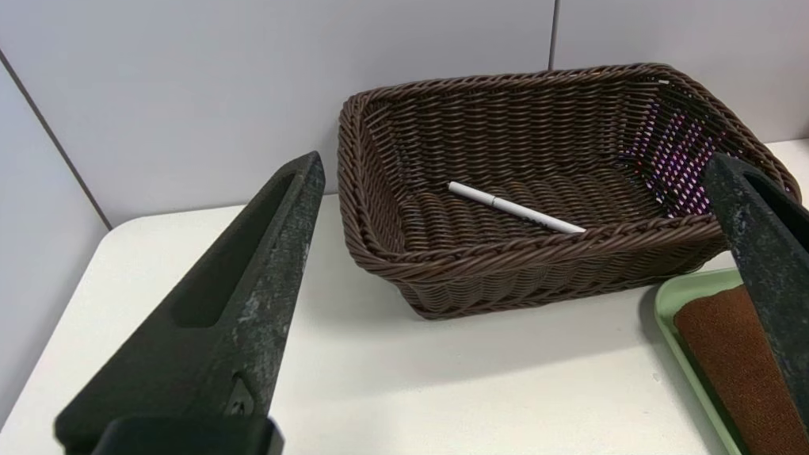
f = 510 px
What would a ruler say the dark brown basket is, lengthwise? Tell me briefly. Answer: Roughly 29.8 centimeters at its longest.
The dark brown basket: how wide? Tell me briefly. Answer: Maybe 19.0 centimeters.
What's the camera's distance to the white pen? Tell me briefly. Answer: The depth is 46.1 centimeters.
Tell me the distance between the white pen at (457,187) and the dark brown basket at (587,143). Tell me briefly. Answer: 13.0 centimeters or so.
How much distance separates the camera from the dark brown basket? Tell me briefly. Answer: Roughly 48.2 centimeters.
